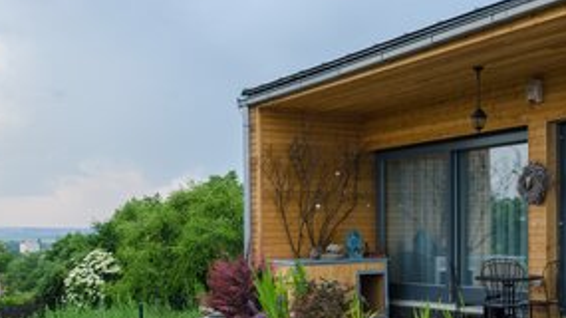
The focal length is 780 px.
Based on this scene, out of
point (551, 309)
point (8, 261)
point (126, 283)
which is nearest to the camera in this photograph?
point (551, 309)

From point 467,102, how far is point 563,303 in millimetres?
2534

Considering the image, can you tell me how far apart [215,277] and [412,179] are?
137 inches

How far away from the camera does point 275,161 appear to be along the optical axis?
966cm

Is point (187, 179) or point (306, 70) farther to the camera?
point (187, 179)

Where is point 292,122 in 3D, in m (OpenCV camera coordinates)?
(0.13, -0.45, 9.83)

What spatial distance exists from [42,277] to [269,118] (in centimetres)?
1086

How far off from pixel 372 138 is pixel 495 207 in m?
2.25

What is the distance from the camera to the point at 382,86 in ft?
27.5

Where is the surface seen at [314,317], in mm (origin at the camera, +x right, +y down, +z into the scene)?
(253, 1247, 6132)

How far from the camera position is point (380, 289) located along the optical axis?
32.0 ft

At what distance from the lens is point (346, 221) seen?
1018 cm

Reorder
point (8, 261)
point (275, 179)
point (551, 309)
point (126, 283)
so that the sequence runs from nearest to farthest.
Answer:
point (551, 309) → point (275, 179) → point (126, 283) → point (8, 261)

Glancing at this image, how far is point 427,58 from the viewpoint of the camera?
277 inches

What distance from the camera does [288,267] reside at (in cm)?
888

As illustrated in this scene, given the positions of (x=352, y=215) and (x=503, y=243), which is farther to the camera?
(x=352, y=215)

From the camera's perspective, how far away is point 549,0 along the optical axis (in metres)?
5.58

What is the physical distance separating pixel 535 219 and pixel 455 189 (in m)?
1.47

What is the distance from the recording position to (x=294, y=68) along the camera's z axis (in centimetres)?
894

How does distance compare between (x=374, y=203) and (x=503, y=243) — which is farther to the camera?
(x=374, y=203)

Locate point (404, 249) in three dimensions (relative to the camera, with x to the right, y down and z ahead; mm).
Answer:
(1562, 1161, 9955)

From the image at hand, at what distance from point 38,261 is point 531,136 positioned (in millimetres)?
14575

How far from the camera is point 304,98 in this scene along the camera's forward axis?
357 inches
